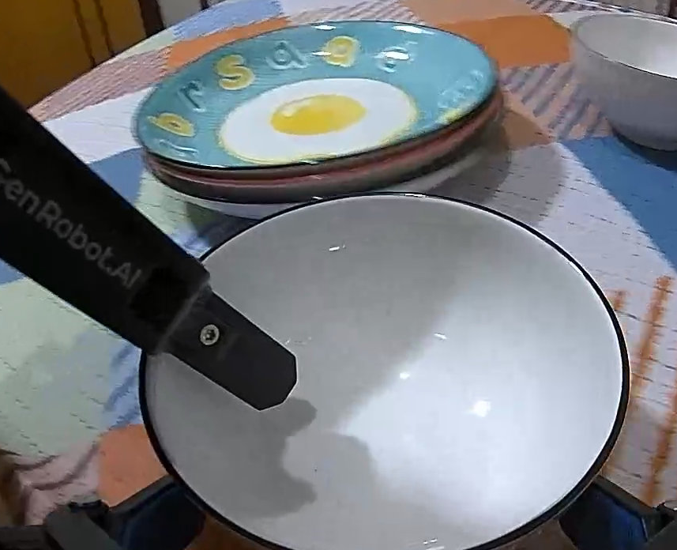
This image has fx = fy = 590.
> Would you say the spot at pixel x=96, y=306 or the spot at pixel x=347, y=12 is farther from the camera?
spot at pixel x=347, y=12
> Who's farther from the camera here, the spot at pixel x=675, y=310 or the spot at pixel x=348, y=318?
spot at pixel x=675, y=310
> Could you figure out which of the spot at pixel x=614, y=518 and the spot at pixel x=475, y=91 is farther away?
spot at pixel x=475, y=91
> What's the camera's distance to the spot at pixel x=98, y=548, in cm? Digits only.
7.2
